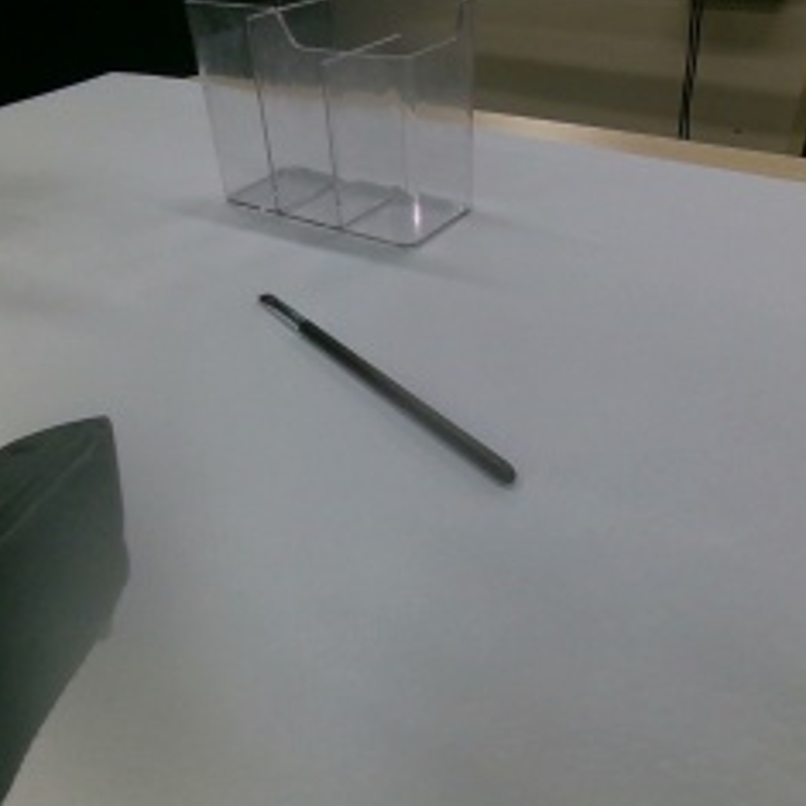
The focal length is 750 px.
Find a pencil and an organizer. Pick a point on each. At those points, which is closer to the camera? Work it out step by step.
Pencil: pixel (385, 389), depth ~ 25.7 cm
Organizer: pixel (341, 114), depth ~ 32.5 cm
Compare the depths: 25.7 < 32.5
Closer to the camera: pencil
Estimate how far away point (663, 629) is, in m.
0.178
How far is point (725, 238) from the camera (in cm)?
34.3
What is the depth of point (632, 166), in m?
0.417
